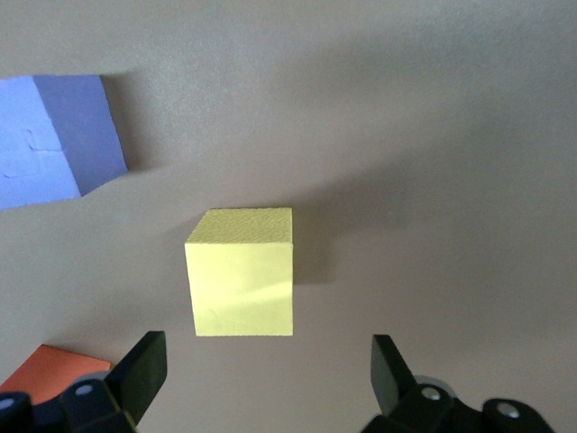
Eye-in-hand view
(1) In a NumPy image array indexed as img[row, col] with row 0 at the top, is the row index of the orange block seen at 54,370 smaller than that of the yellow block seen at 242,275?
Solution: no
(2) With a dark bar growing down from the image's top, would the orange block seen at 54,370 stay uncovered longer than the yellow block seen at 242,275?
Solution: yes
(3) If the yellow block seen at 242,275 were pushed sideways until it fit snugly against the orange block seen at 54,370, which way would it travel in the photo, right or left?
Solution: left
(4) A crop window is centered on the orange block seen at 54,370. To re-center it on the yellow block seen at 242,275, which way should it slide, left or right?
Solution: right
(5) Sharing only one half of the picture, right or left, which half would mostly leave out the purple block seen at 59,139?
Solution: right
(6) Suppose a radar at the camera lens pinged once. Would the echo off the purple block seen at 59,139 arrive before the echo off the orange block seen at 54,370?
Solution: yes
